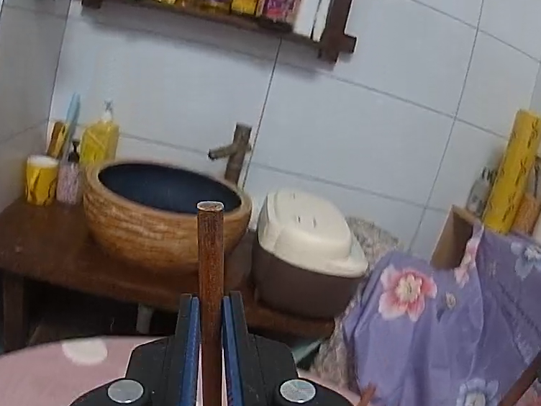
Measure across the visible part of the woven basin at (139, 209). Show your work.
True size ≈ 34.4 cm
Opposite edges: (83, 198), (242, 236)
Size in pixels = √((242 − 83)² + (236 − 198)²) = 163 px
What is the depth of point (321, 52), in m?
1.13
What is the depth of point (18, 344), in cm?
92.3
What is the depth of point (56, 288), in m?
1.08
